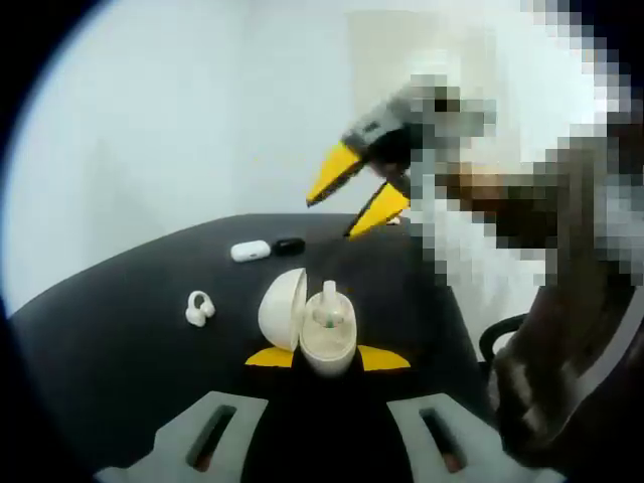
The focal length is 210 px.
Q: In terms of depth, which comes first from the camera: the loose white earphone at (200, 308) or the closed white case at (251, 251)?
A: The loose white earphone.
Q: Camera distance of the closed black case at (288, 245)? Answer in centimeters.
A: Around 31.0cm.
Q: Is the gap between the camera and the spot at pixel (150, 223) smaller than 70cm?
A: Yes.
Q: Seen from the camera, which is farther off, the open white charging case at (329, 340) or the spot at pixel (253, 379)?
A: The open white charging case at (329, 340).
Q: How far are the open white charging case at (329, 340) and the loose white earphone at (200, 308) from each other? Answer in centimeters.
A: Around 12.1cm.
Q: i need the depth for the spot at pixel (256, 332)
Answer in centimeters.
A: Around 14.0cm.
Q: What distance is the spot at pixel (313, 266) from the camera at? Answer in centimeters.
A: Around 26.3cm.
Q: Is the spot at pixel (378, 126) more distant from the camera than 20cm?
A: No.
